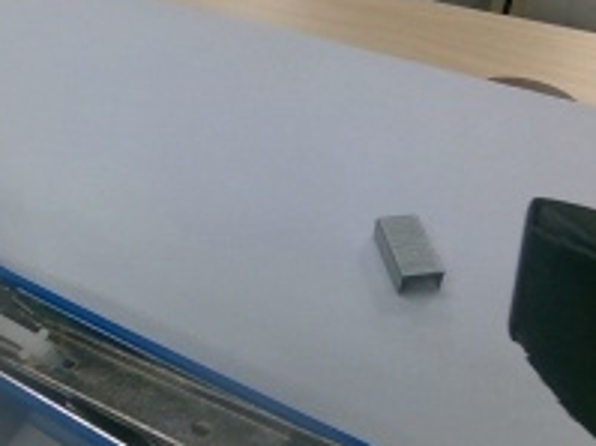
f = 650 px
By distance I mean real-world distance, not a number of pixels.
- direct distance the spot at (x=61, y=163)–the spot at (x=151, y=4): 0.12 meters
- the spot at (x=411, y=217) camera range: 0.21 meters
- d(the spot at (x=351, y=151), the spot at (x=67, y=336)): 0.13 meters
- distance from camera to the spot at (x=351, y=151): 0.24 meters
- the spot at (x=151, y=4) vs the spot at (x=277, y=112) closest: the spot at (x=277, y=112)
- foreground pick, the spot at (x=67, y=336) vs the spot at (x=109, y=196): the spot at (x=67, y=336)
